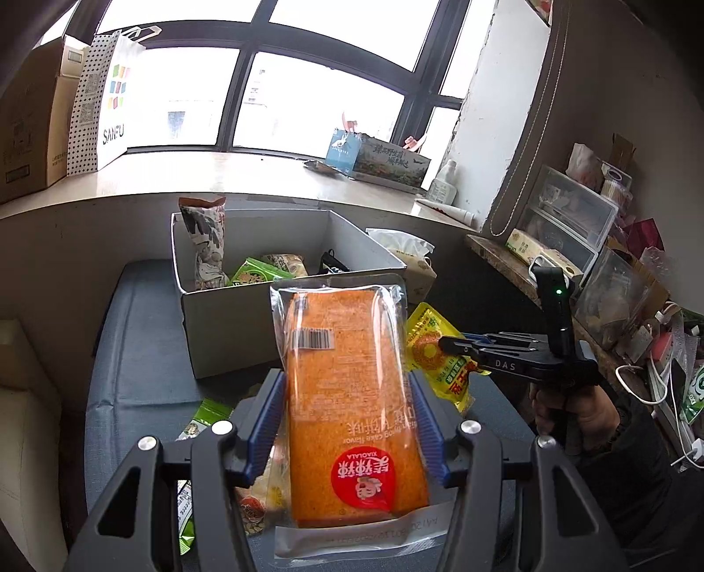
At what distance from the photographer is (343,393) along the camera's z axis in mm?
111

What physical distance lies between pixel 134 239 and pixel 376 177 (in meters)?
0.74

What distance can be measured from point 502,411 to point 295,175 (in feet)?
2.30

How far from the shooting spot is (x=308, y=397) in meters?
0.11

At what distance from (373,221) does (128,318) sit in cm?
51.2

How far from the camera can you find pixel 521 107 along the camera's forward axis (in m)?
0.54

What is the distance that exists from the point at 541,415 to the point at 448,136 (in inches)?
40.80

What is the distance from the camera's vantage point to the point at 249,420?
80 mm

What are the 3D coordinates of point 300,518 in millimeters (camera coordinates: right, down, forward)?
(-17, 80, 77)

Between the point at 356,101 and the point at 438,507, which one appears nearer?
the point at 438,507

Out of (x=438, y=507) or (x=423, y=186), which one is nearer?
(x=438, y=507)

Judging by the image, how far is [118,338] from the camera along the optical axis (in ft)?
0.85

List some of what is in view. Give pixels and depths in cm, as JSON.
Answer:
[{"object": "orange cake pack", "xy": [348, 396], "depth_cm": 11.1}]

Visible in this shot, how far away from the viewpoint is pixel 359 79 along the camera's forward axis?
80.2 cm

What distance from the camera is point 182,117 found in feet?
2.12

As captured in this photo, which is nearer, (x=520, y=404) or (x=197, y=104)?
(x=197, y=104)

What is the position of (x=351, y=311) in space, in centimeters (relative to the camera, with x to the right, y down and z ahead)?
(0.2, 0.3, 13.8)

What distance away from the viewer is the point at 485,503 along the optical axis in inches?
1.75
